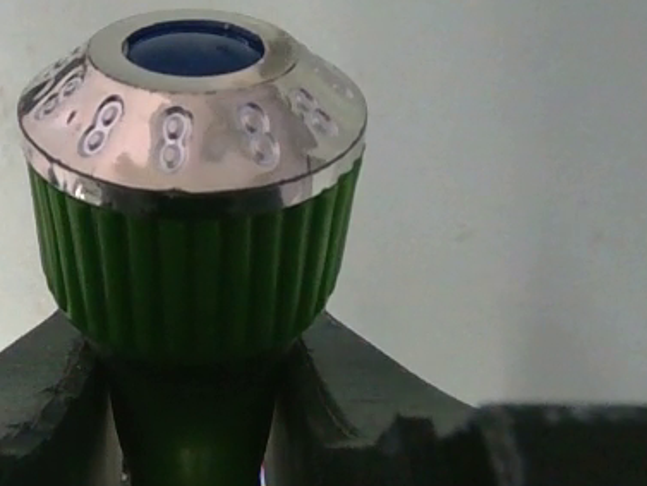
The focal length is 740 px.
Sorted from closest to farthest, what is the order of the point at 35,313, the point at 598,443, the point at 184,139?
the point at 598,443
the point at 184,139
the point at 35,313

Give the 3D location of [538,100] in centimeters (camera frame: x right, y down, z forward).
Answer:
(7.5, -5.1, 27.5)

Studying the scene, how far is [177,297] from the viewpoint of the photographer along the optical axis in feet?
0.262

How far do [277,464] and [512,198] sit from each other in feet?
0.681

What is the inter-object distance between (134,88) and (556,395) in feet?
0.886

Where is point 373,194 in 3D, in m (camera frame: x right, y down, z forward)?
(0.019, -0.020, 0.315)

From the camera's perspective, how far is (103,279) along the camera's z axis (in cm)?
8.1

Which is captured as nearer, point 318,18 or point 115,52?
point 115,52

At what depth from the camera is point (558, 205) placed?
0.936 feet

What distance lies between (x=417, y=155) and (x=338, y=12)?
6.5 centimetres

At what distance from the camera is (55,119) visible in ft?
0.251

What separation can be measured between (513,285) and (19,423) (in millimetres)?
254

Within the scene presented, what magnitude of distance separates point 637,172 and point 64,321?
0.223 m

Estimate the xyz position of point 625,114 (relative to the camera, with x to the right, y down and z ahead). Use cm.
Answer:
(10.0, -4.4, 26.6)

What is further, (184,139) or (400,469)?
(184,139)

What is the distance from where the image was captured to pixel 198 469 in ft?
0.325

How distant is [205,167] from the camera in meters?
0.074

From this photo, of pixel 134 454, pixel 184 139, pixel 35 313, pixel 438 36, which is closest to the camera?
pixel 184 139

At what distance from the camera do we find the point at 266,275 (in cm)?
8.1

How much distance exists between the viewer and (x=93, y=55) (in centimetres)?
8.3

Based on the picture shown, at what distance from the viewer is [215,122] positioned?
0.076 metres

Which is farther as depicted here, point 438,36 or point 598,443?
point 438,36

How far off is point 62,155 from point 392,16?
232 mm
